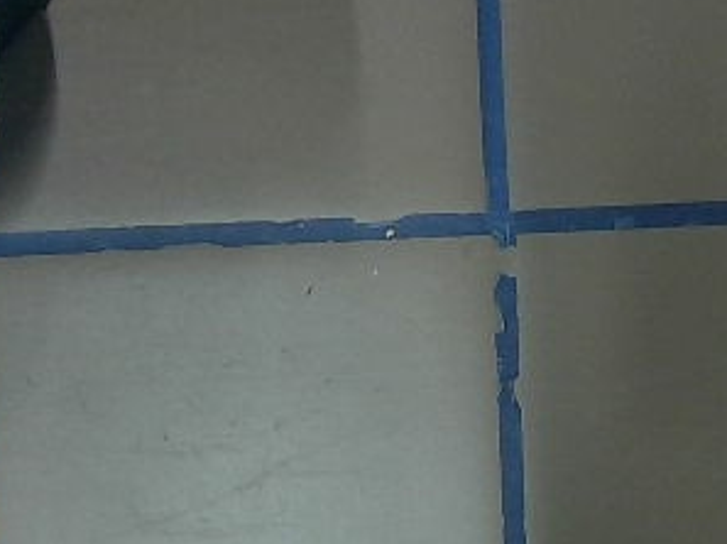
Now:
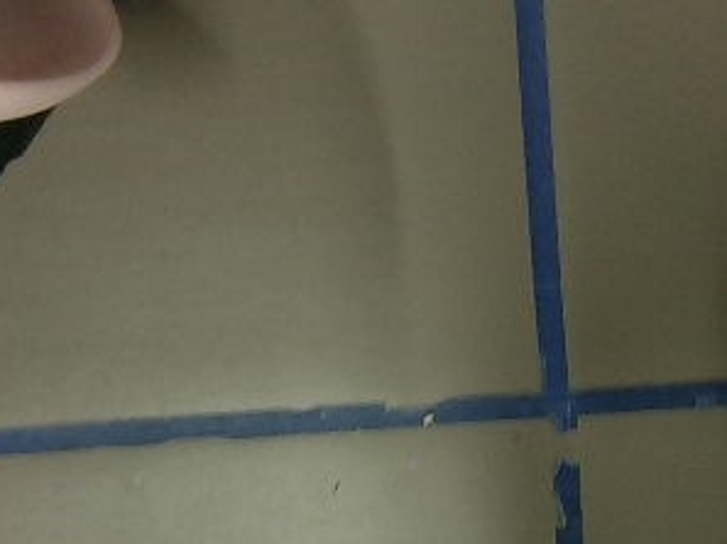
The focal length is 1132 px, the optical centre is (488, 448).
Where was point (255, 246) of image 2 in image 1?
[246, 79]
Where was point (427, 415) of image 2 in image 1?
[388, 229]
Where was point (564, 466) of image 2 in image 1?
[503, 278]
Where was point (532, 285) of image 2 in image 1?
[479, 120]
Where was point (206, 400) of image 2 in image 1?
[200, 212]
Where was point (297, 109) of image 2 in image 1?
out of view
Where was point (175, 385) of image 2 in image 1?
[174, 198]
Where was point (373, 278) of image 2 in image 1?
[344, 109]
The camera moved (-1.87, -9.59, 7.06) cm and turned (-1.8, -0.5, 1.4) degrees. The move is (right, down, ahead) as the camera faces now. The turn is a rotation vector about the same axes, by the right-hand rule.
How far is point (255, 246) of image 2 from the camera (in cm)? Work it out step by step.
In image 1: (246, 79)
Lens distortion: small
With the camera's turn undone = (246, 79) rotated by (1.8, 0.5, -1.4) degrees = (244, 46)
Parallax in y = 46 − 246 = -200 px
Pixels from centre = 46 − 448 = -402 px
Depth = (focal length × move down − pixels from centre × move ahead) / parallax = (1132 × (-9.59) − (-402) × 7.06) / (-200) = (-10855.88 − (-2838.12)) / (-200) = -8017.76 / (-200) = 40.1 cm
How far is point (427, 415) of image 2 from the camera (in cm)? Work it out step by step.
In image 1: (388, 229)
Lens distortion: small
With the camera's turn undone = (388, 229) rotated by (1.8, 0.5, -1.4) degrees = (392, 194)
Parallax in y = 194 − 415 = -221 px
Pixels from centre = 194 − 448 = -254 px
Depth = (focal length × move down − pixels from centre × move ahead) / parallax = (1132 × (-9.59) − (-254) × 7.06) / (-221) = (-10855.88 − (-1793.24)) / (-221) = -9062.64 / (-221) = 41.0 cm
